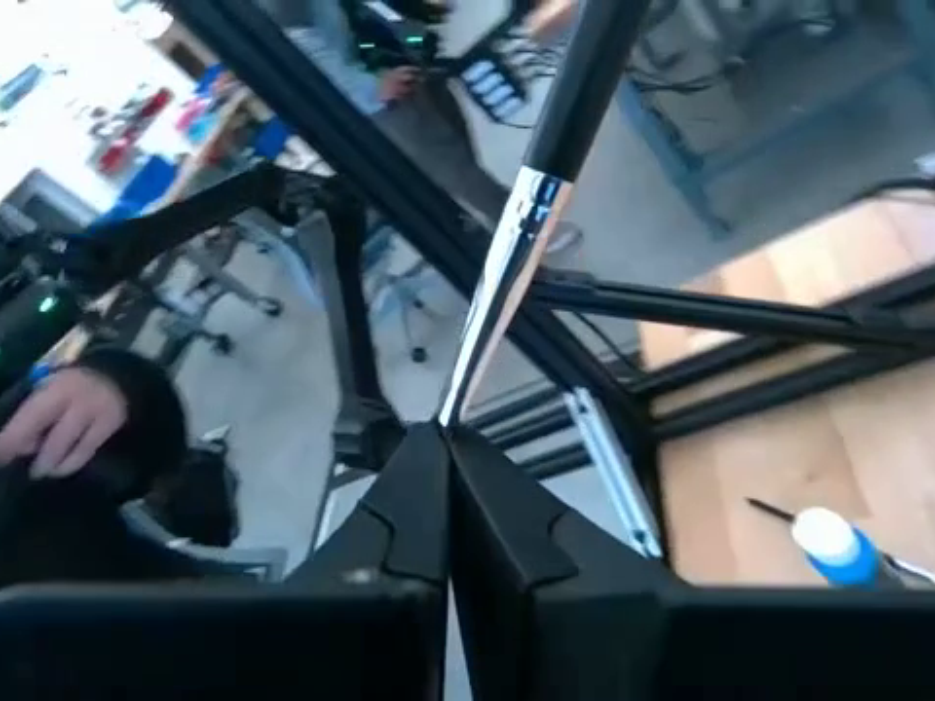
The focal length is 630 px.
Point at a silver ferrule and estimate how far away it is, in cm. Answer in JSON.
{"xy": [540, 191], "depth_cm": 8.5}
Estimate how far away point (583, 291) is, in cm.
48.2
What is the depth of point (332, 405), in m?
3.01
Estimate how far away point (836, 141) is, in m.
1.70
